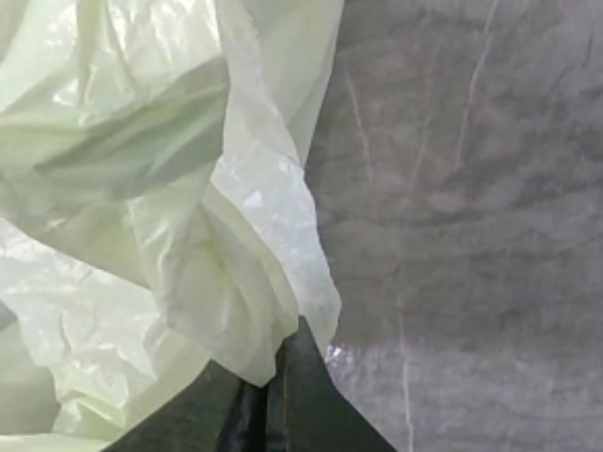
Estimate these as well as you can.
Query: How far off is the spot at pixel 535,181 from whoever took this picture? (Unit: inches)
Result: approx. 8.2 in
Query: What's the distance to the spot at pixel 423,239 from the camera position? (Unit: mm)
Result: approx. 218 mm
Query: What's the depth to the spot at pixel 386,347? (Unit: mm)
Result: approx. 224 mm
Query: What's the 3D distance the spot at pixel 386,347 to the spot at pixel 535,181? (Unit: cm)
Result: approx. 6.0 cm
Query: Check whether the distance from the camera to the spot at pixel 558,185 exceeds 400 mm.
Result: no
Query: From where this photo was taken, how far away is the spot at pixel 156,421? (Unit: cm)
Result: approx. 9.4 cm
